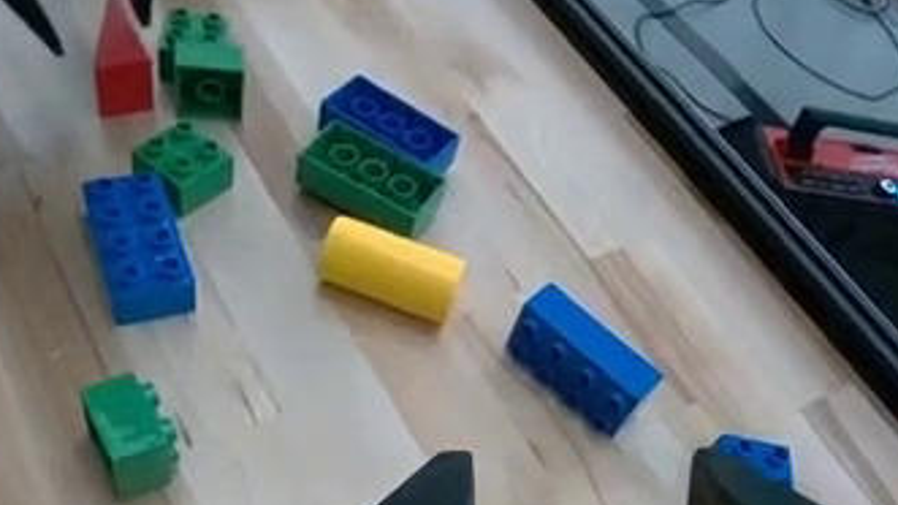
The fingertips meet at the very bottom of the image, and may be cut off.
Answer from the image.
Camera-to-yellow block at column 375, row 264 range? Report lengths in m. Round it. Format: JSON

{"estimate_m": 0.38}

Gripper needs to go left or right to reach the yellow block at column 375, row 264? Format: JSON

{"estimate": "left"}

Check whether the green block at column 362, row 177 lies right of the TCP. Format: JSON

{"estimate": false}

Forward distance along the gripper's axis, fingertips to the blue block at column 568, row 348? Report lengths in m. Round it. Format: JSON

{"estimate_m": 0.25}

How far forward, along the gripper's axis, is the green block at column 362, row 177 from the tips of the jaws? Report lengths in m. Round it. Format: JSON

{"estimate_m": 0.32}

